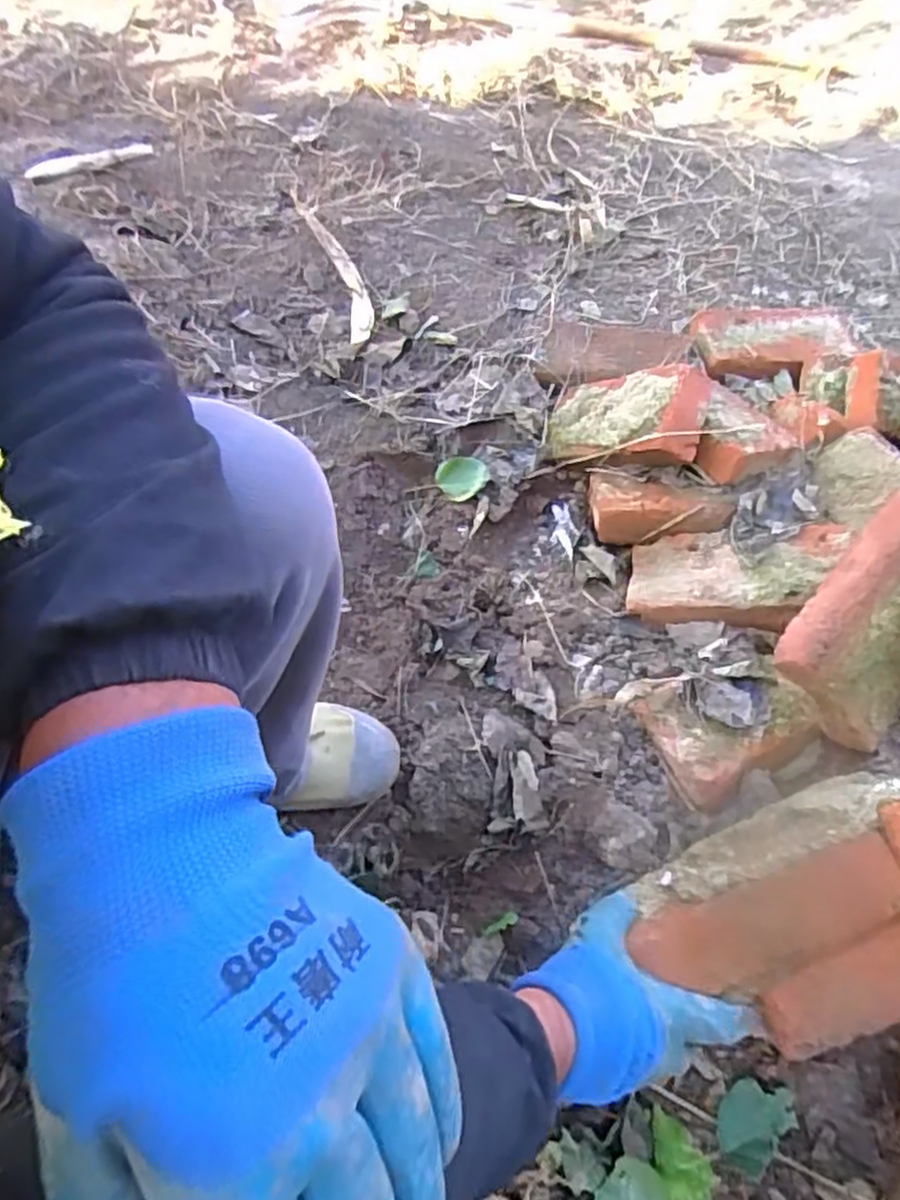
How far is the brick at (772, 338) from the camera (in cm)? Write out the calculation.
Edge pixels: (692, 342), (855, 342)
Physical span ≈ 25.4 cm
Apparent span = 855 − 692 = 163 px
Focal length ≈ 710 px
Distance from the camera = focal length × physical span / apparent span = 710 × 25.4 / 163 = 110.6 cm
